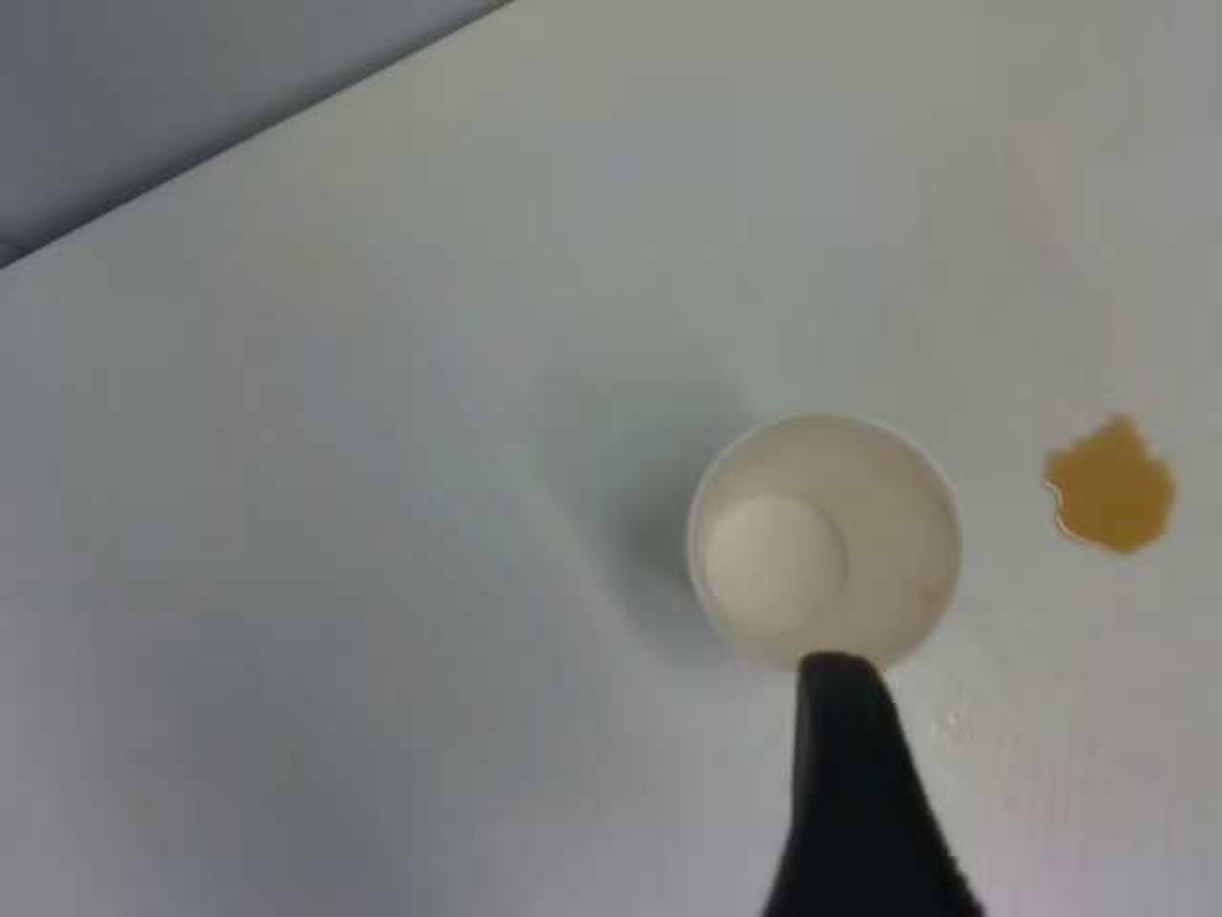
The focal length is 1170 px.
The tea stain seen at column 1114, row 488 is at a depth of 49 centimeters.
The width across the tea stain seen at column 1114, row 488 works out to 5 centimeters.
